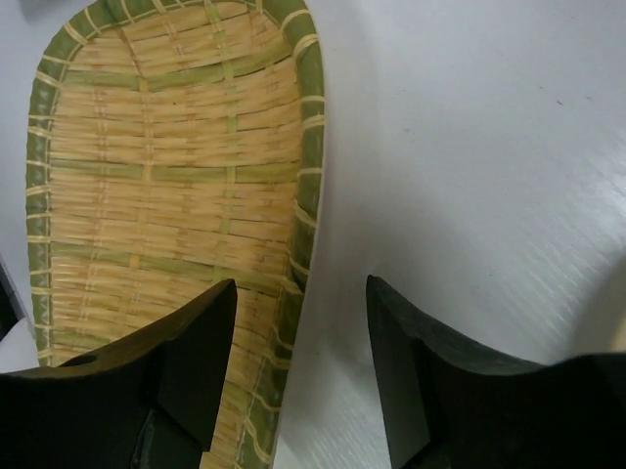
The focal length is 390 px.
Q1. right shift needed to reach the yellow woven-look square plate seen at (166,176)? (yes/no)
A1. No.

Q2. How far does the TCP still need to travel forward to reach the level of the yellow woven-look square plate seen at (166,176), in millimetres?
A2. 67 millimetres.

